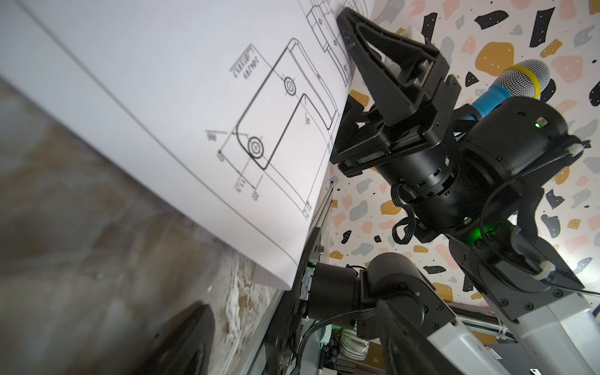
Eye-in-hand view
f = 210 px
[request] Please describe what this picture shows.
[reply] Black and light grey robot arms, one with a gripper, are next to a white sheet with a technical drawing on it, with a marble-patterned surface and a colourful speckled background around them.
[request] How far away from the viewer does the spot at pixel 261,213 sit?
[reply] 3.6 inches
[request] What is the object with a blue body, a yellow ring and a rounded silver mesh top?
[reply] It looks like a microphone.
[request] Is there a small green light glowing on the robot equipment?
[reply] Yes, a green light is glowing on one of the arms.
[request] Who is nearer to the camera, the spot at pixel 416,107 or the drawing sheet at 162,81?
[reply] the drawing sheet at 162,81
